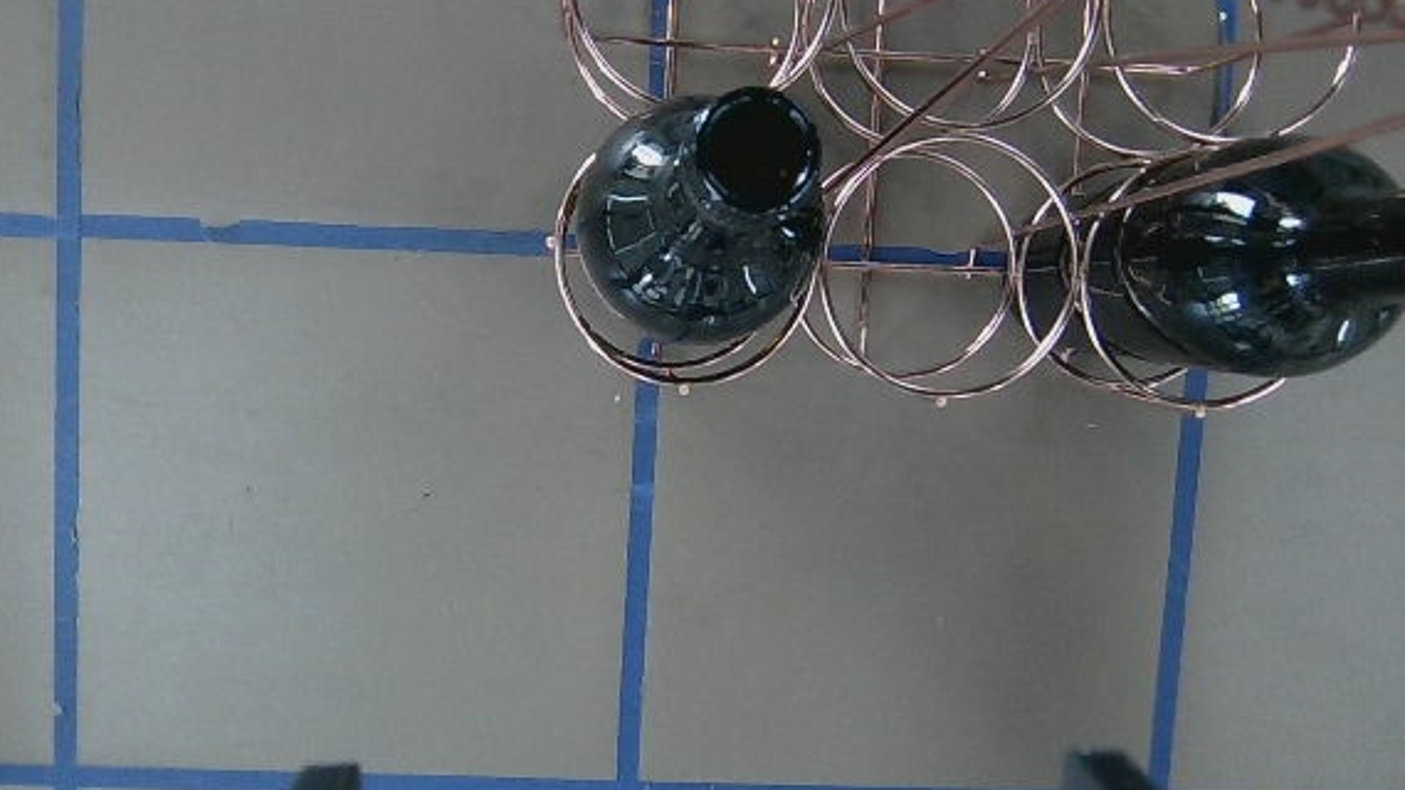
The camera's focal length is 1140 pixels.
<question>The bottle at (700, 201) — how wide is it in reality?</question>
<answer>around 7.0 centimetres</answer>
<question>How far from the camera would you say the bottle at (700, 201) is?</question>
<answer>around 23.5 centimetres</answer>
